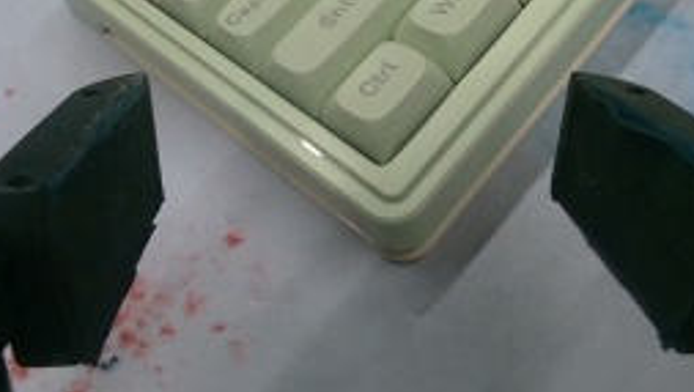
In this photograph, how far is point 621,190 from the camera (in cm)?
9.1

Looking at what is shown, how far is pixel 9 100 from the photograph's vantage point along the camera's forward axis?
0.603ft

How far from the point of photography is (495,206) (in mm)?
131

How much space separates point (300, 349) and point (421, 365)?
2.6cm

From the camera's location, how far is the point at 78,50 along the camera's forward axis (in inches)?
7.30

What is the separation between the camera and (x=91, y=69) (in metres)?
0.18

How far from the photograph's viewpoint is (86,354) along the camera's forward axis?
0.263 ft

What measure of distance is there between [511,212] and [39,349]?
93 millimetres

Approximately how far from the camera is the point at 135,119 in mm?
98

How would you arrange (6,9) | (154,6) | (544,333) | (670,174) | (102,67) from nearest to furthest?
(670,174), (544,333), (154,6), (102,67), (6,9)

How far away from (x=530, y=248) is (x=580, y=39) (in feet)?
0.15

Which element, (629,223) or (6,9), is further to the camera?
(6,9)

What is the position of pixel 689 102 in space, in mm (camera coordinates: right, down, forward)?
(74, -20, 130)

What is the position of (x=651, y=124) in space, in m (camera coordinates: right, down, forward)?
(0.043, -0.010, 0.084)

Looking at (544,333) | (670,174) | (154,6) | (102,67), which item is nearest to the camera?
(670,174)

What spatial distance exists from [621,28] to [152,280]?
128 millimetres

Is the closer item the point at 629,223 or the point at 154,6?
the point at 629,223

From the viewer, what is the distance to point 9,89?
0.19 meters

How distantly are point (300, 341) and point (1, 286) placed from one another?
6.9cm

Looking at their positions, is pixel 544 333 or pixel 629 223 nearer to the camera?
pixel 629 223

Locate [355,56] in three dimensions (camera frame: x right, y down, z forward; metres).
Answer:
(0.002, -0.029, 0.124)

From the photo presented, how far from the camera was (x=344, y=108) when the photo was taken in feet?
0.38

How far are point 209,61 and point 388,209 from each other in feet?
0.18
